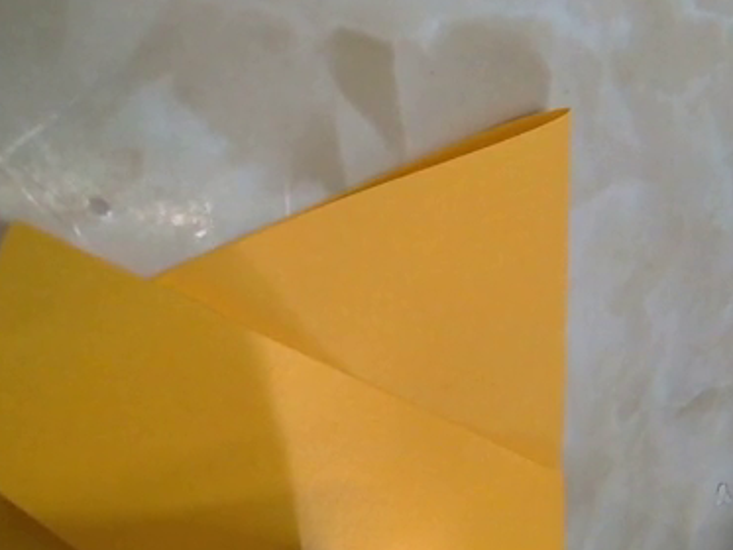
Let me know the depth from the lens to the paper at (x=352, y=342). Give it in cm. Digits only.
8.6
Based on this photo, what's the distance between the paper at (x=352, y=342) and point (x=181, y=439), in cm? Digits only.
2.4
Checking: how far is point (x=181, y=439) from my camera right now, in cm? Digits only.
6.9
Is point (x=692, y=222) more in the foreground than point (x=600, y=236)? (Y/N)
N.
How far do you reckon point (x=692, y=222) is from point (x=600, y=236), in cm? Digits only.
3.5
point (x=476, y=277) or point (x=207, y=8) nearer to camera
point (x=207, y=8)
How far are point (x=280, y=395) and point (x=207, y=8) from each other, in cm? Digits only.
3.7
